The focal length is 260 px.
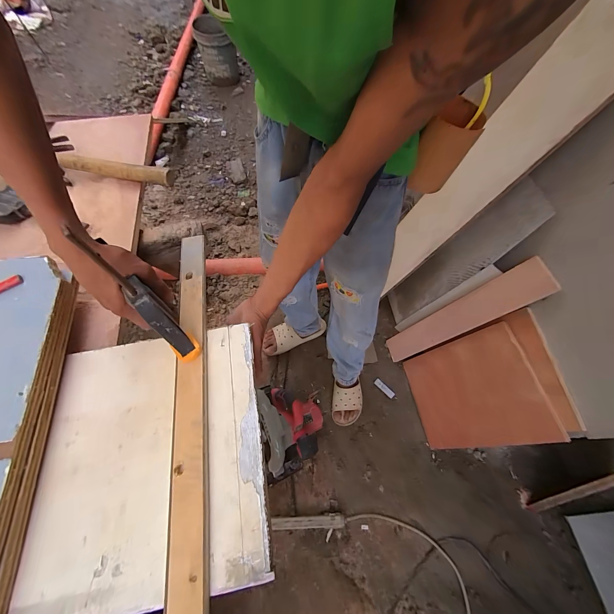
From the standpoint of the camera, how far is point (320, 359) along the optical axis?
1.039 meters

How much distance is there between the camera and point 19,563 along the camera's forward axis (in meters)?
0.282

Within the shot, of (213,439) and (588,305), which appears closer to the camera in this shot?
(213,439)

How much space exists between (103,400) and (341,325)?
1.772ft

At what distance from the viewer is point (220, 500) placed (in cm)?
30.6

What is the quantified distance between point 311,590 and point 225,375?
74.6 centimetres

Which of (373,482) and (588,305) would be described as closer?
(588,305)

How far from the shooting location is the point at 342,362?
855 millimetres

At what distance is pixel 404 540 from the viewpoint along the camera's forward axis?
0.761 m

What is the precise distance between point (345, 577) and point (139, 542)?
721 millimetres

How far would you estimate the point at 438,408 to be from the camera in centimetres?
86.2

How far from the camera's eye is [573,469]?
0.782 m

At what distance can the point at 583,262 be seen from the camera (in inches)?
20.27

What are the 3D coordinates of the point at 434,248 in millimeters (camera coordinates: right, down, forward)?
(413, -190, 848)

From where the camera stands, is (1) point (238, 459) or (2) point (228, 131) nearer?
(1) point (238, 459)

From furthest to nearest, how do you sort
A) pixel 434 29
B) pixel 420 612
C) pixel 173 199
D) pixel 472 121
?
pixel 173 199
pixel 420 612
pixel 472 121
pixel 434 29

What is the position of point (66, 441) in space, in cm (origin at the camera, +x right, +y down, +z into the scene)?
(-30.8, 17.2, 33.4)

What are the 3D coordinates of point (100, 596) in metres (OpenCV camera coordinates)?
(-0.215, 0.301, 0.272)

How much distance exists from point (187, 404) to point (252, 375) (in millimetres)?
90

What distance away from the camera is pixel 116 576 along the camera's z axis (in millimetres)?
278

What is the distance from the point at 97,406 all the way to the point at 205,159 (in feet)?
5.541

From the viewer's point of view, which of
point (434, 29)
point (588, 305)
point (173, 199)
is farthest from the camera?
point (173, 199)

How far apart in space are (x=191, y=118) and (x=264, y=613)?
8.034 feet
